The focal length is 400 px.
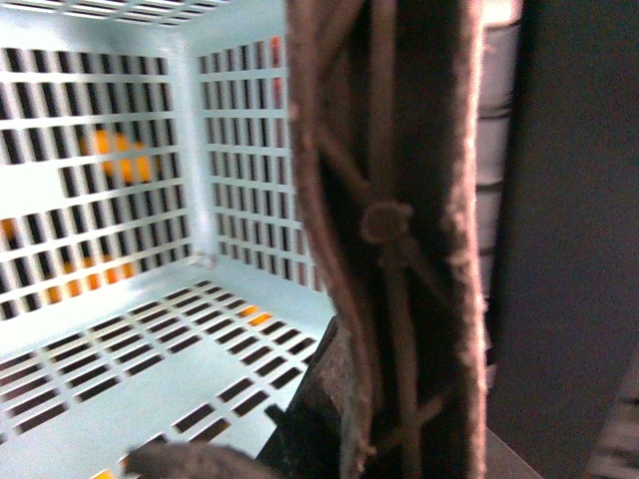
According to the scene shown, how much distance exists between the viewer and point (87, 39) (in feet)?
0.861

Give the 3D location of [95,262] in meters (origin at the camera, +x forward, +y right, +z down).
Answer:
(0.303, -0.171, 0.014)

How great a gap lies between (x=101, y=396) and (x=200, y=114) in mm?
213

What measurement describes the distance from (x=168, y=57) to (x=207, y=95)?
1.51 inches

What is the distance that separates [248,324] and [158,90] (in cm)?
19.2

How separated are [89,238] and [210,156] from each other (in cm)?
11.1

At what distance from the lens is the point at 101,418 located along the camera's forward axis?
22.1 cm

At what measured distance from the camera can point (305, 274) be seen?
0.307 metres

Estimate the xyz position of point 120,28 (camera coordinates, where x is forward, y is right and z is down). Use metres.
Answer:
(0.274, -0.138, -0.150)

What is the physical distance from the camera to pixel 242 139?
306mm

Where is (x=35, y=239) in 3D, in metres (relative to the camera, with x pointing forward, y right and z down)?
(0.268, -0.193, -0.004)

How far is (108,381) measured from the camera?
0.247m

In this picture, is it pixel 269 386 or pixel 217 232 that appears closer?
pixel 269 386

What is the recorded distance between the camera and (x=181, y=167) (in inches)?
13.00

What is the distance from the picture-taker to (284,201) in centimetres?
29.9

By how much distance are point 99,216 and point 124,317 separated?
81 millimetres

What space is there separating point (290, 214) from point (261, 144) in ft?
0.185

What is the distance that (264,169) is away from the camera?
0.990 ft

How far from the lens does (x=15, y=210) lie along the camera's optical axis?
25.6 centimetres
